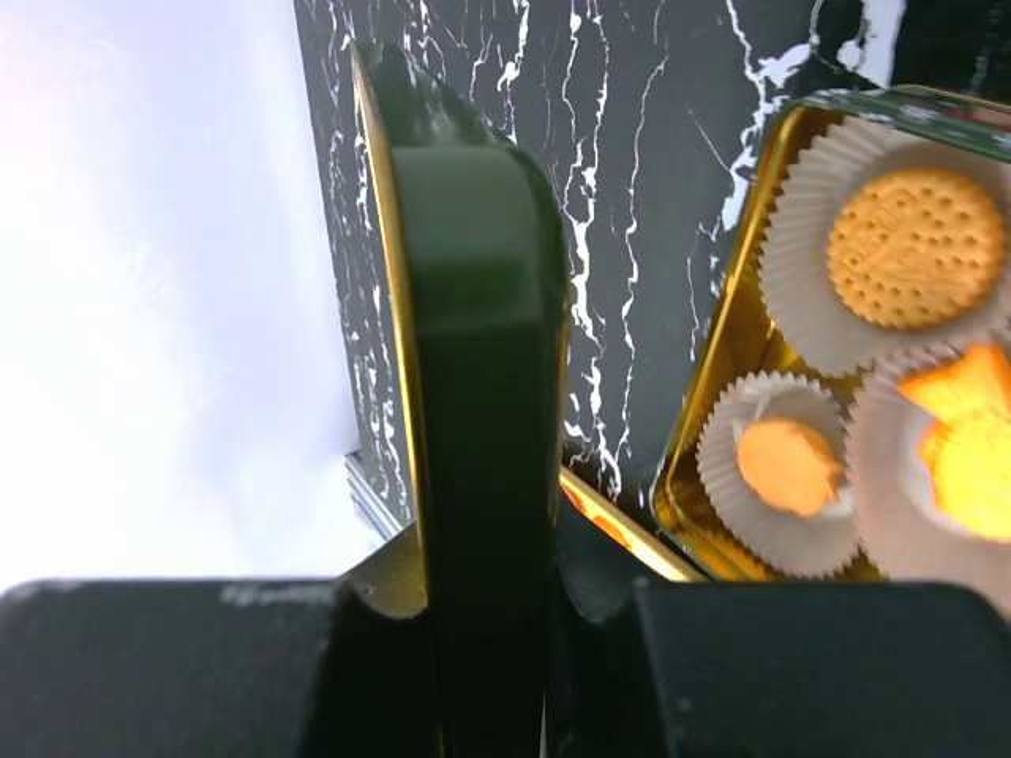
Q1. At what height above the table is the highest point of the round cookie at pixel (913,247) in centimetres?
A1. 2.0

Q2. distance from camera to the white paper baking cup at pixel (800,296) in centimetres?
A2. 20.7

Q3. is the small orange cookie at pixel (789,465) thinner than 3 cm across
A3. No.

